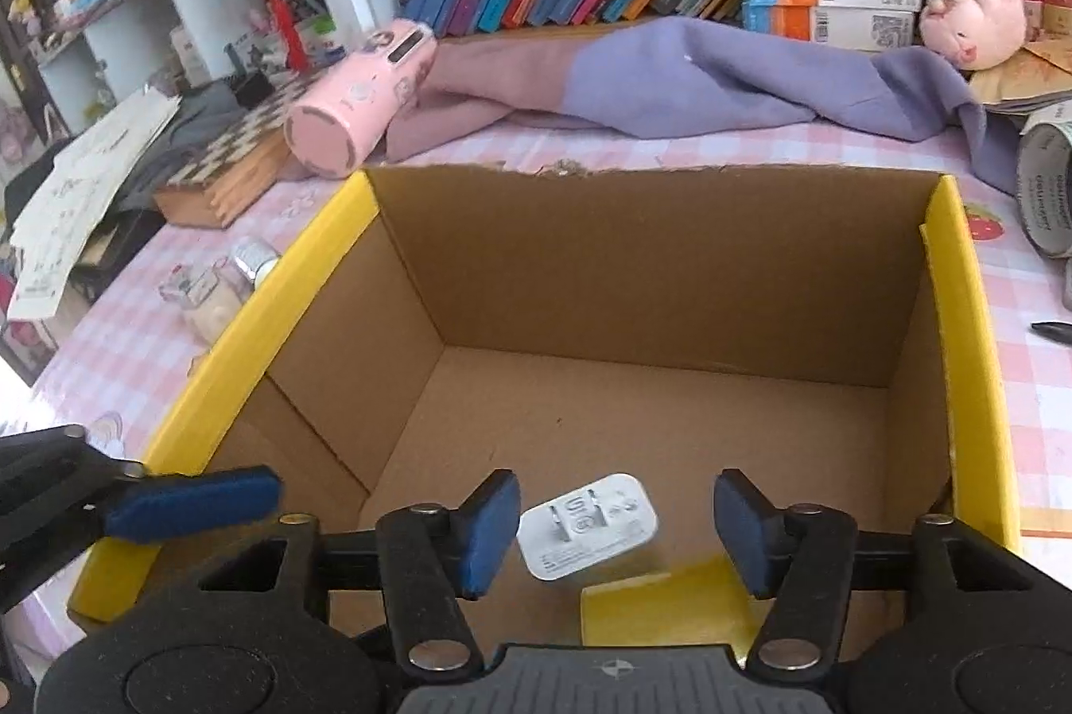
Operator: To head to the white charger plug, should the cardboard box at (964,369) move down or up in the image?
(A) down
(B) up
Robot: A
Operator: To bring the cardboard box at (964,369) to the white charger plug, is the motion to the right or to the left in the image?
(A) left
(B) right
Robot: A
